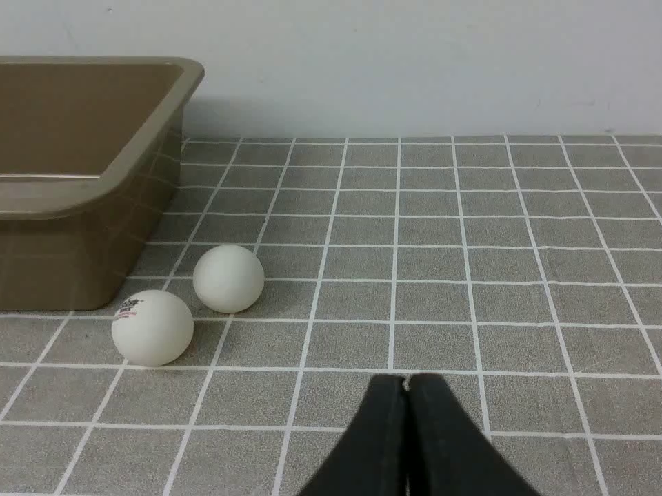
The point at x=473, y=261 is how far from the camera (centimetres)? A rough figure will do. 41 cm
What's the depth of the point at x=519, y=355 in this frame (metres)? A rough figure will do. 0.34 m
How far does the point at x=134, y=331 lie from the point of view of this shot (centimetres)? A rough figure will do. 33 cm
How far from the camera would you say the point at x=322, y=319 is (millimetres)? 376 mm
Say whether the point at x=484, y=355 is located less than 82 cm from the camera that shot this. yes
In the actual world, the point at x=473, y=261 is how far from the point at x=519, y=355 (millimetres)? 91 mm
